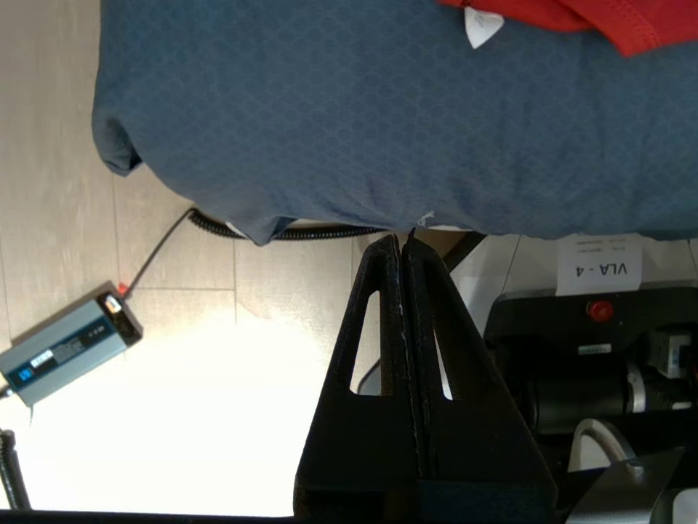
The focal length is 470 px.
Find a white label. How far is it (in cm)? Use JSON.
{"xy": [480, 26], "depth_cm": 19.8}
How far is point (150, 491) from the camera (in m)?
0.93
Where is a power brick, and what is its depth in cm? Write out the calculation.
Location: (67, 341)
Edge pixels: (49, 316), (85, 373)
Apparent size = √((85 − 49)² + (373 − 316)²) = 67 px
True size ≈ 12.3 cm
Distance = focal length × true size ÷ apparent size = 470 × 12.3 ÷ 67 = 86.3 cm
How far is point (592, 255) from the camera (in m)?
0.55
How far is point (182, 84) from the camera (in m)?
0.23
